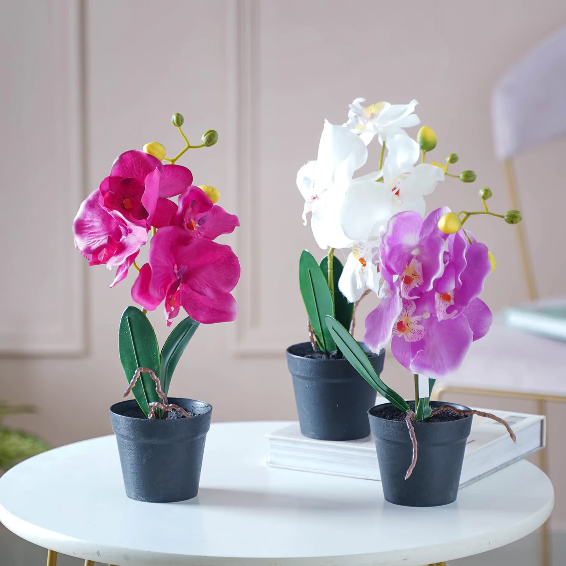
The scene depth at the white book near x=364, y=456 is 112 cm.
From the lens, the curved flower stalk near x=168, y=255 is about 98 cm away.
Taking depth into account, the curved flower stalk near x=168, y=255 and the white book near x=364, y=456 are 30 cm apart.
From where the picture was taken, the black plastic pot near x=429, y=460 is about 101 cm away.
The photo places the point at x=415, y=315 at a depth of 96 cm.
